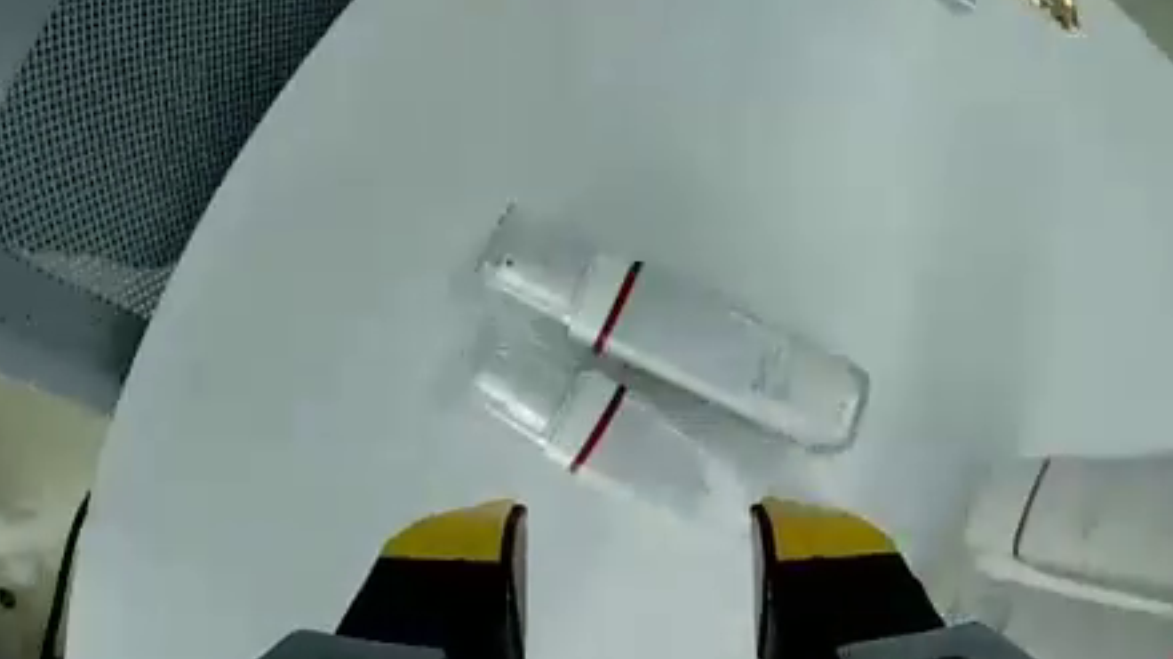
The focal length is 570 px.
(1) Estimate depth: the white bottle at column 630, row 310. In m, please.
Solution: Around 0.156m.
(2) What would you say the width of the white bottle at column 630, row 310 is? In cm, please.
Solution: Looks like 2.9cm.
